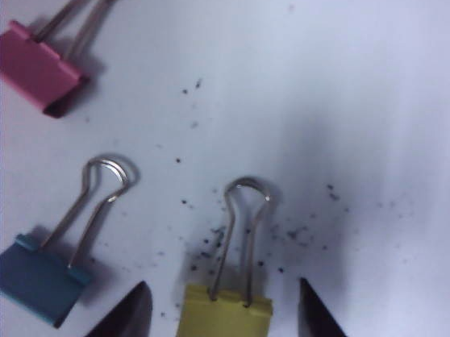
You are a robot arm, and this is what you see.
### Robot, how far are your fingertips from the yellow clip at (227, 308)? Measure in centimeters.
Roughly 1.4 cm

